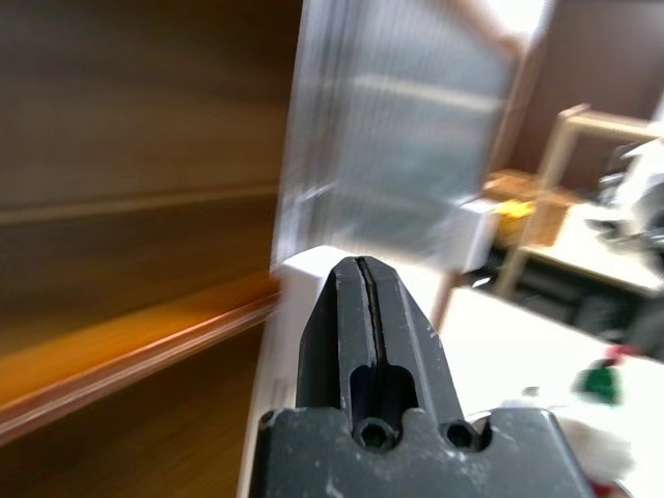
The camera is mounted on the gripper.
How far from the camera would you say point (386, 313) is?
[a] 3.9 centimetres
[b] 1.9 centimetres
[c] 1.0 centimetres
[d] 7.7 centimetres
d
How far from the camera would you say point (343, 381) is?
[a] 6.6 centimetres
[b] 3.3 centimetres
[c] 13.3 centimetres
a
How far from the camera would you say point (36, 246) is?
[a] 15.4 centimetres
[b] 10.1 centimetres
b
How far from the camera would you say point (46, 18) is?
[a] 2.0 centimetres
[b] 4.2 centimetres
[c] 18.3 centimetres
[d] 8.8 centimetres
d
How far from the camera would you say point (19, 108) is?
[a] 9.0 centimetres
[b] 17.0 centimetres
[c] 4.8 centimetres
a
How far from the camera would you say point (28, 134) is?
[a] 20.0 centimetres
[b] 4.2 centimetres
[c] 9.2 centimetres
c
